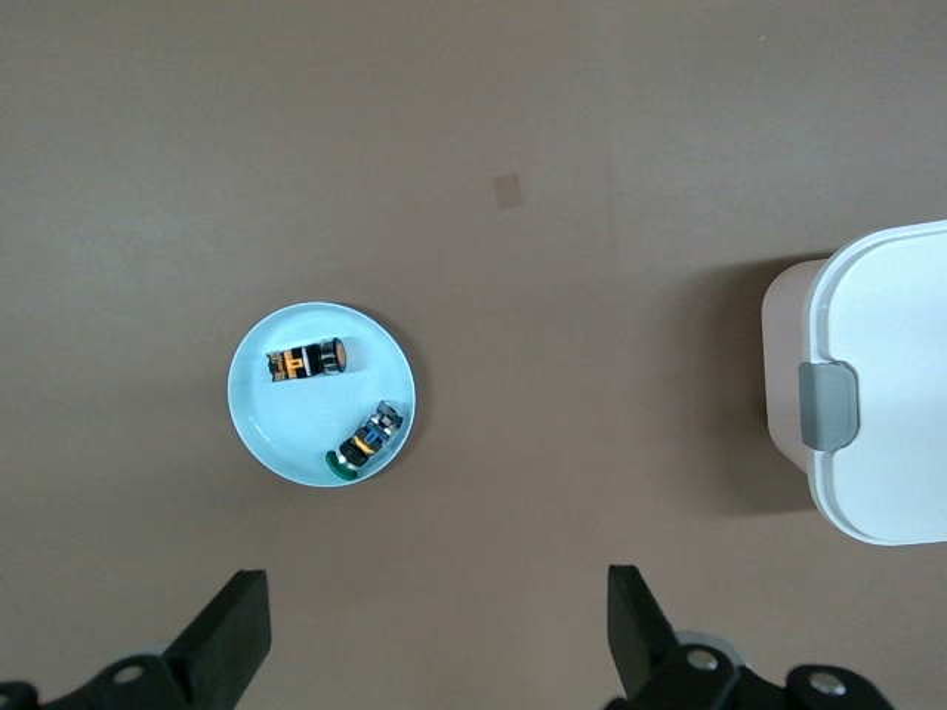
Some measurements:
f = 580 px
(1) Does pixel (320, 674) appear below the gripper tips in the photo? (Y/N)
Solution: Y.
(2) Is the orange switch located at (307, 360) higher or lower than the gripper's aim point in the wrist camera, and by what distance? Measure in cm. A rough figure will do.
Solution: Looking through the wrist camera, the vertical separation between the gripper's forward line and the orange switch located at (307, 360) is 3 cm up.
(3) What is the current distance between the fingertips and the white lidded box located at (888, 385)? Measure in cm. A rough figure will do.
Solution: From the fingertips, the distance to the white lidded box located at (888, 385) comes to 39 cm.
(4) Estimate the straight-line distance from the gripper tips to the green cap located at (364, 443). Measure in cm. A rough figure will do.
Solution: The green cap located at (364, 443) sits 39 cm from the gripper's fingertips.
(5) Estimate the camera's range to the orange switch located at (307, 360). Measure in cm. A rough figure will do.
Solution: The orange switch located at (307, 360) sits 53 cm from the camera.
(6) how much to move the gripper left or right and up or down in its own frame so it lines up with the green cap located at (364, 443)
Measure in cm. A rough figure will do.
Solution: Aligning the claw with the green cap located at (364, 443) in gripper coordinates takes 10 cm left and 5 cm down.
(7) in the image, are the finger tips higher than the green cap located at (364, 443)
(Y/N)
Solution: N.
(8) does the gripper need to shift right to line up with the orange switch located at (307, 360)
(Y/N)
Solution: N
